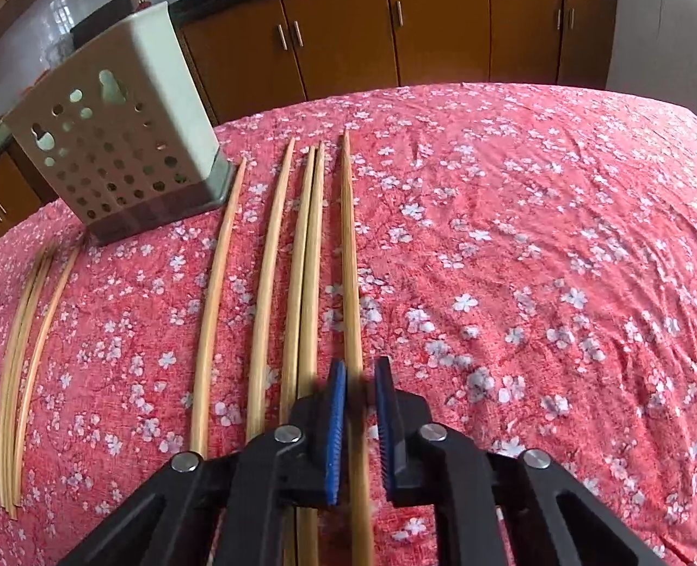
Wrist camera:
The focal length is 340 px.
| distance from camera to the spot at pixel (454,75) | 1173 mm |
| distance camera to the spot at pixel (616,225) | 152 mm |
| the spot at pixel (440,193) to the spot at pixel (616,225) straight line | 114 mm |
| the spot at pixel (440,193) distance from lens | 188 mm |
| farthest of the spot at pixel (570,44) and the spot at pixel (87,226) | The spot at pixel (570,44) |
